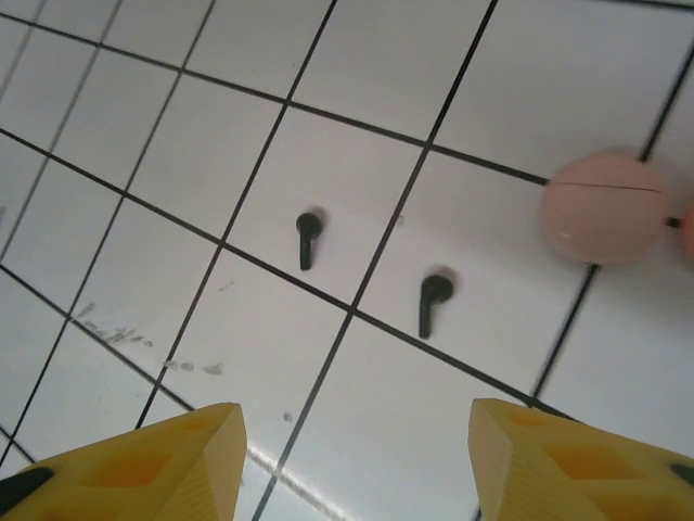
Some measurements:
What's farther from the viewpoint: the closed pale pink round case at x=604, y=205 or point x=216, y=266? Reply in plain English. Of the closed pale pink round case at x=604, y=205 and point x=216, y=266, the one sitting further away is point x=216, y=266.
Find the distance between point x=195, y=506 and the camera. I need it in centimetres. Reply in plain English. The depth of point x=195, y=506 is 6.7 cm.
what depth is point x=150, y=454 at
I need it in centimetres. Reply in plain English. The distance from the camera to point x=150, y=454 is 7.0 cm.
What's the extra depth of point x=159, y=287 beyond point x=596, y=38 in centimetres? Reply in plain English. The front-to-back separation from point x=596, y=38 back to point x=159, y=287 is 7.4 cm.
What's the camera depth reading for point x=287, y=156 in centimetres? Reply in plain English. The distance between the lens and point x=287, y=156 is 26.8 cm.
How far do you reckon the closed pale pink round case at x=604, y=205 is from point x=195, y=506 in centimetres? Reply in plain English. In the real scene, the closed pale pink round case at x=604, y=205 and point x=195, y=506 are separated by 18.8 cm, point to point.
